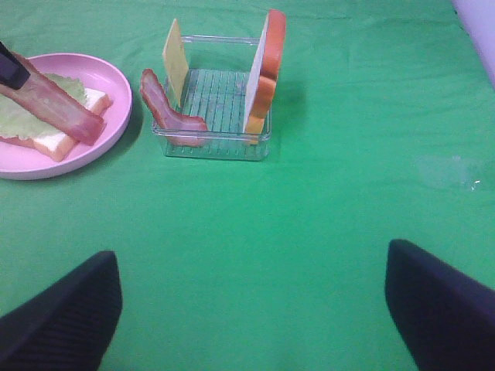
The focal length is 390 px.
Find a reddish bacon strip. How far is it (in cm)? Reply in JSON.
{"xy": [40, 96], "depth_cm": 42.7}
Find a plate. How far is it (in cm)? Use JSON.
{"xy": [23, 164], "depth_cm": 43.9}
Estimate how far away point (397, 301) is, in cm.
11.4
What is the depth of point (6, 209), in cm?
40.7
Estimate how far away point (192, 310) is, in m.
0.348
